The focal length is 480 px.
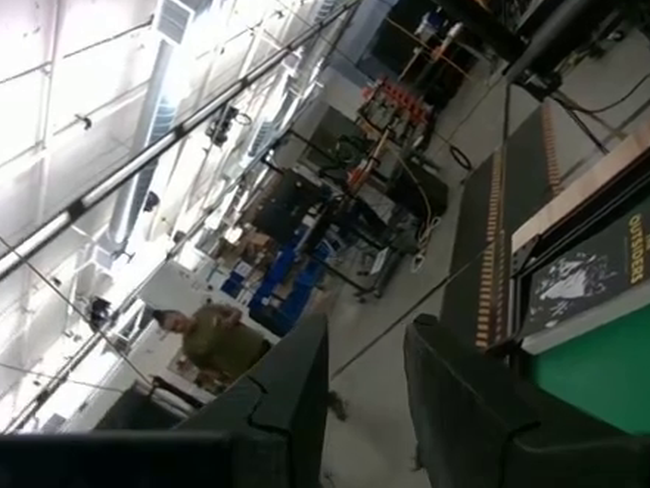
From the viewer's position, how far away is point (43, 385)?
4740mm

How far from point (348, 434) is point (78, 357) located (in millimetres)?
3047

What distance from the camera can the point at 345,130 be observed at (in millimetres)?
5166

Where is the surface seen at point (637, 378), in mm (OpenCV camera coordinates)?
(299, 128, 453)

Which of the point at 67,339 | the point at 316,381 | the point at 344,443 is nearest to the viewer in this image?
the point at 316,381

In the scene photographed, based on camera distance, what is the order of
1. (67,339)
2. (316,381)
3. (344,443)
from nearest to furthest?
(316,381) → (344,443) → (67,339)

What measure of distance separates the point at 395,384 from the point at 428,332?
3.415 meters

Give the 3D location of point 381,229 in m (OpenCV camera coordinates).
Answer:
(0.592, -0.156, 5.079)

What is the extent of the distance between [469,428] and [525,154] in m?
3.893

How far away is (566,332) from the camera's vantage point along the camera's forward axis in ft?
1.860

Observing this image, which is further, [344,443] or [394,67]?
[394,67]

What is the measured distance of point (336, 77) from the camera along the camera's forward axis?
5.236 m

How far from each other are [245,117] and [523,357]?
4.967 m

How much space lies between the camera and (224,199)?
5328mm

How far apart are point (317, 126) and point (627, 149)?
181.92 inches

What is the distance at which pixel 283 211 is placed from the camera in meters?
4.931

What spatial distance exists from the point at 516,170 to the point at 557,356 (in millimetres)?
3318

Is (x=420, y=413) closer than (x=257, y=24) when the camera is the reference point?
Yes

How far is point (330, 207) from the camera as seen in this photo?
16.369 ft

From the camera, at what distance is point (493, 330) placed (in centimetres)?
253.7

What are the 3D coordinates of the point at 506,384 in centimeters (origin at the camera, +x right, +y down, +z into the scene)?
(2.7, 2.1, 7.1)

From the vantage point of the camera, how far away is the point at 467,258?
3434mm

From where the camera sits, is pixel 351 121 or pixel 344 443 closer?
pixel 344 443
